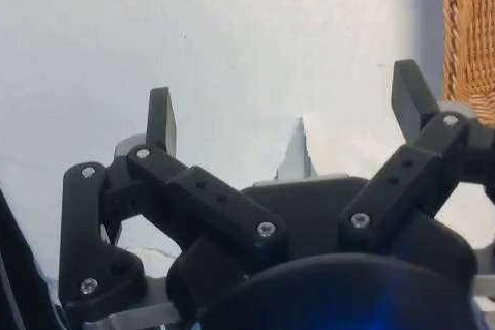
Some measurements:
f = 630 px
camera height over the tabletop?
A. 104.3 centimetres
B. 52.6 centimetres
B. 52.6 centimetres
